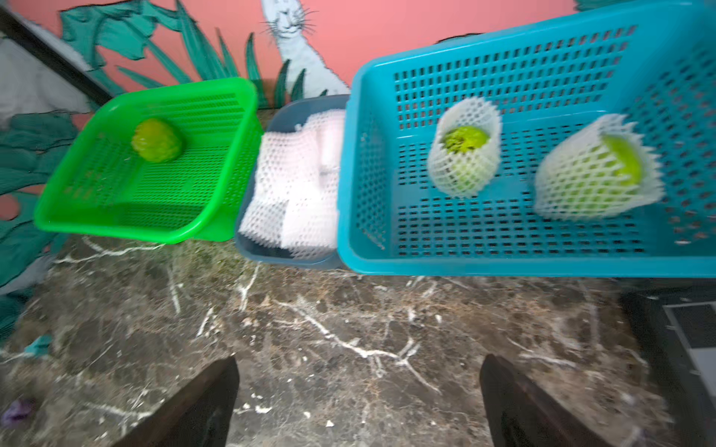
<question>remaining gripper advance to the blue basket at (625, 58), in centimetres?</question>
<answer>Close to 27.1 centimetres.</answer>
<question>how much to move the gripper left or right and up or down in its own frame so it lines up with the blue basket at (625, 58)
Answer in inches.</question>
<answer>It's 11.8 inches right and 4.8 inches up in the gripper's frame.</answer>
